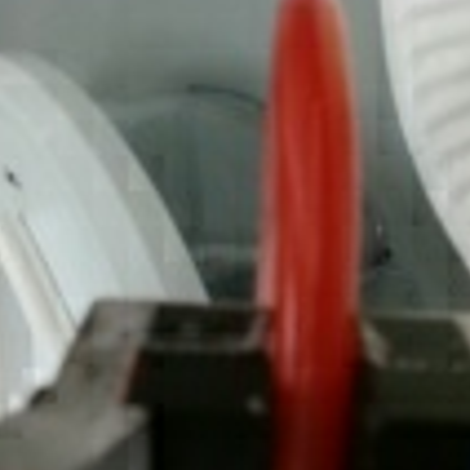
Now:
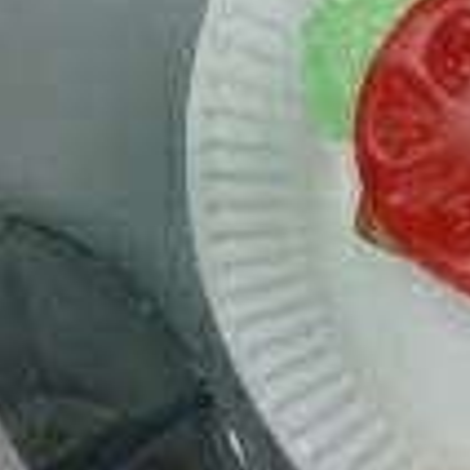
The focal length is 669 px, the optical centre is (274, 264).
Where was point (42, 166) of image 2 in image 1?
[220, 20]
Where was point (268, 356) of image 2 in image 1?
[468, 161]
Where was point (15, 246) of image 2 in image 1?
[192, 113]
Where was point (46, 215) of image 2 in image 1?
[223, 75]
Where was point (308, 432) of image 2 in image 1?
out of view
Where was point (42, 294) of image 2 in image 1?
[215, 164]
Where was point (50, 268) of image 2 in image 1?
[225, 132]
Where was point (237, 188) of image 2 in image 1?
out of view
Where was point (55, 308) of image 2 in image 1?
[228, 176]
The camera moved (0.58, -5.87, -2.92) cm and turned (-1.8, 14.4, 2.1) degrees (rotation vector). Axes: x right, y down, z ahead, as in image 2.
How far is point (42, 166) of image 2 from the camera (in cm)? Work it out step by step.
Match in image 1: (220, 20)
Lens distortion: small
Corrected for the turn = (220, 20) rotated by (1.8, -14.4, -2.1) degrees = (31, -13)
Shift in y = -13 − 166 = -179 px
Pixels from centre = -13 − 264 = -277 px
Depth = (focal length × move down − pixels from centre × move ahead) ÷ shift = (669 × (-5.87) − (-277) × (-2.92)) ÷ (-179) = (-3927.03 − 808.84) ÷ (-179) = -4735.87 ÷ (-179) = 26.5 cm
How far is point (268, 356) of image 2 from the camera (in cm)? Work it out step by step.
Match in image 1: (468, 161)
Lens distortion: small
Corrected for the turn = (468, 161) rotated by (1.8, -14.4, -2.1) degrees = (291, 140)
Shift in y = 140 − 356 = -216 px
Pixels from centre = 140 − 264 = -124 px
Depth = (focal length × move down − pixels from centre × move ahead) ÷ shift = (669 × (-5.87) − (-124) × (-2.92)) ÷ (-216) = (-3927.03 − 362.08) ÷ (-216) = -4289.11 ÷ (-216) = 19.9 cm
